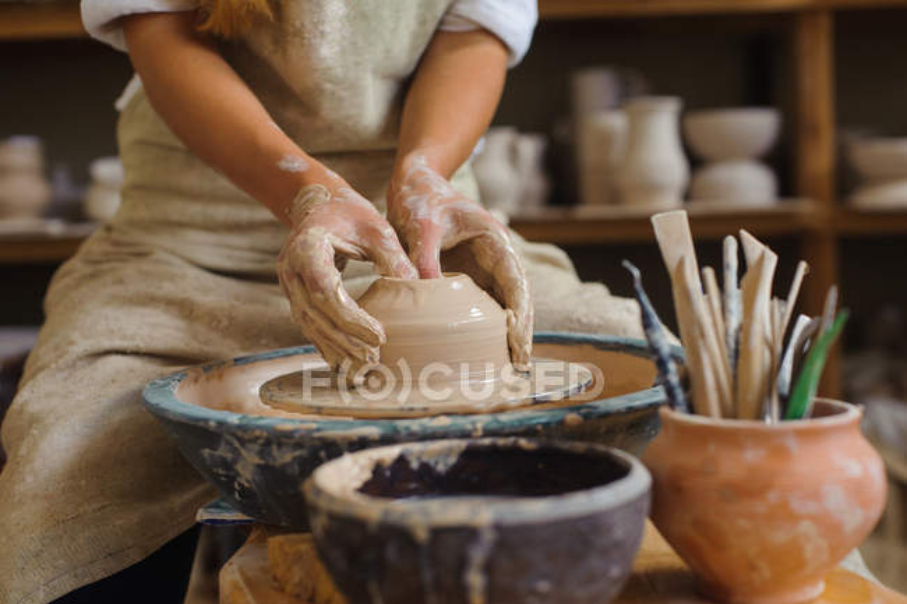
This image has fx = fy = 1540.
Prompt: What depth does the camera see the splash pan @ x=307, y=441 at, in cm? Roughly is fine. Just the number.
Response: 113

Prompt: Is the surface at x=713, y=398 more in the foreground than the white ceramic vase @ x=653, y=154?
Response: Yes

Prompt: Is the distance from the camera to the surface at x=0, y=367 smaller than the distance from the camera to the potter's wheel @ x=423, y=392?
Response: No

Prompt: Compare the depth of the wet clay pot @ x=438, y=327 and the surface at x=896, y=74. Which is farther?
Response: surface at x=896, y=74

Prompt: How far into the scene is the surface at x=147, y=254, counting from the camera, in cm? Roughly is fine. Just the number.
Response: 179

